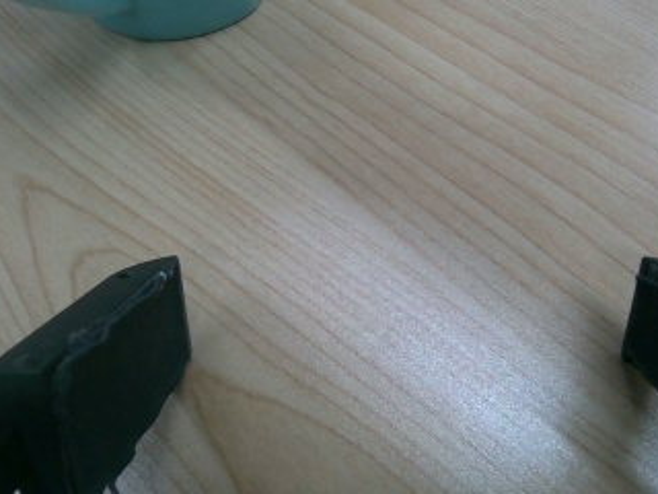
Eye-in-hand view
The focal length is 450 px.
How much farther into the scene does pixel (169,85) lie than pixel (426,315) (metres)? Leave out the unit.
0.038
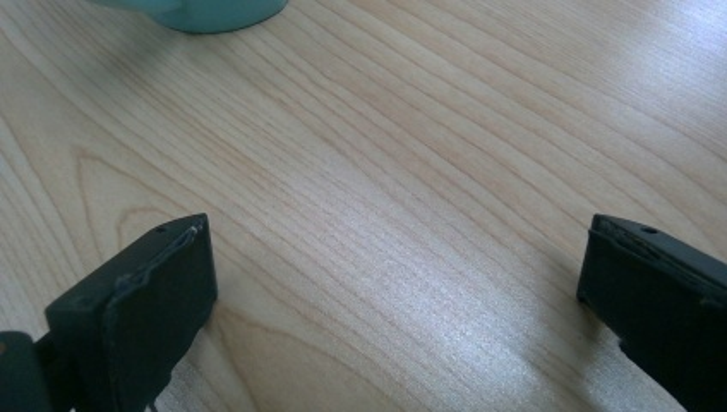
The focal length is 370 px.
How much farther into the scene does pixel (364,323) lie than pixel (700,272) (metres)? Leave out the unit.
0.032
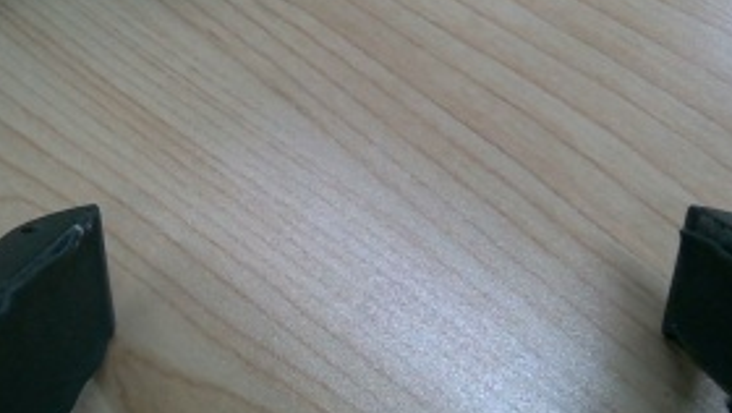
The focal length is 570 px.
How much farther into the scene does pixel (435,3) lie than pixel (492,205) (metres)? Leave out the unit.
0.021
